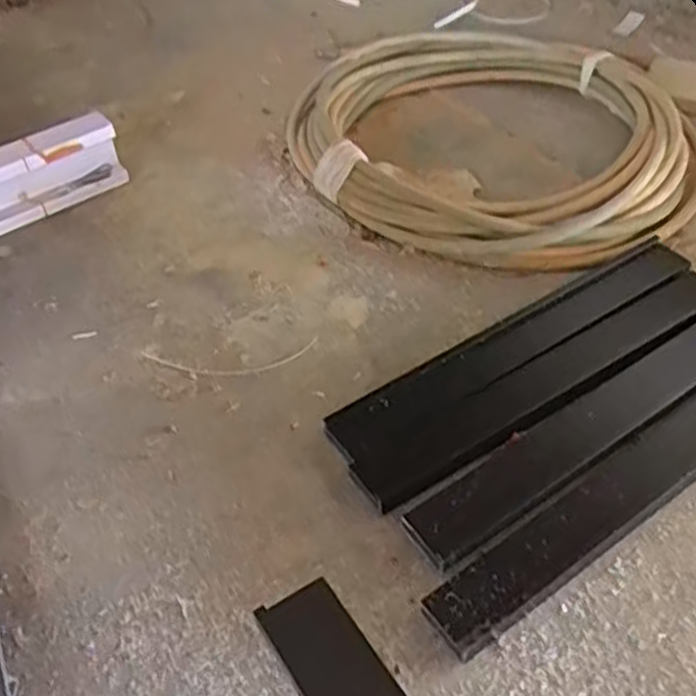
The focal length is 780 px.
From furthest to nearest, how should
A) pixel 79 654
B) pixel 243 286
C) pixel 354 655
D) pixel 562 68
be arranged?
pixel 562 68 > pixel 243 286 > pixel 79 654 > pixel 354 655

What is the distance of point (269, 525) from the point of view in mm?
576

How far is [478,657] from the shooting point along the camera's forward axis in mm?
506

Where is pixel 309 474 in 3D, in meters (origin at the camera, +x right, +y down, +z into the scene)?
(-0.030, 0.098, 0.607)

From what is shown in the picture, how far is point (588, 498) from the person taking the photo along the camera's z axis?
0.566m

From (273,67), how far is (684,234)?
55.5 centimetres

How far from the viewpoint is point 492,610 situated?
517 mm

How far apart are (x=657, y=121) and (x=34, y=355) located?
0.671 meters

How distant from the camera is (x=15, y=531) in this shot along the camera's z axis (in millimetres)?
578

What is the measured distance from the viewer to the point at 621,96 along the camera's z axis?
890mm

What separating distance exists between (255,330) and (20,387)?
0.705 ft

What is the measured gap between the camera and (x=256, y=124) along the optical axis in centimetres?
93.8

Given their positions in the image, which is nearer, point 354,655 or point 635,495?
point 354,655

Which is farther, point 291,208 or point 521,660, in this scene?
point 291,208

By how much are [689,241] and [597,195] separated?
98 mm

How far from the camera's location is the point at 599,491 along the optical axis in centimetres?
57.0

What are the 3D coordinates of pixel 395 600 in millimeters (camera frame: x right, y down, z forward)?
(32, 173, 541)

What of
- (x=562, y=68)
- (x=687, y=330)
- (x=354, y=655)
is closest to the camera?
(x=354, y=655)

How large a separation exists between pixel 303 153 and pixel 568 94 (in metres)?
0.361

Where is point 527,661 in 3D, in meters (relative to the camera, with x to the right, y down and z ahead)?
(0.115, 0.200, 0.506)

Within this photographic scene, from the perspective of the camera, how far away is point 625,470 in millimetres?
581

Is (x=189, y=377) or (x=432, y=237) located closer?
(x=189, y=377)

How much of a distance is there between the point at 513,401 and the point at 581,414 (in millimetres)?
52
